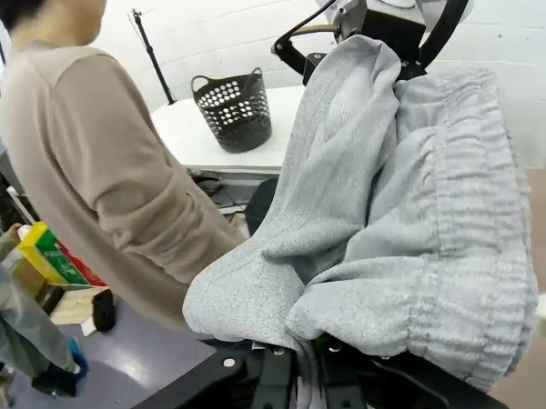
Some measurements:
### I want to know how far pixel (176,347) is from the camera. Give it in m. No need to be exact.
roughly 1.5 metres

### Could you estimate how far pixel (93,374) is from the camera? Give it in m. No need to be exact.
roughly 1.5 metres

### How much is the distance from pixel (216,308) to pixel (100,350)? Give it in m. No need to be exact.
roughly 1.9 metres

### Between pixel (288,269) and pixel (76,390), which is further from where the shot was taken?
pixel (76,390)

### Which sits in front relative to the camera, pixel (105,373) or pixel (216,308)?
pixel (216,308)

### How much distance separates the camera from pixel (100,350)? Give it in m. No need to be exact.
roughly 1.6 metres

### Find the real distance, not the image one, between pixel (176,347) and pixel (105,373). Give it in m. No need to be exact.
roughly 0.5 metres

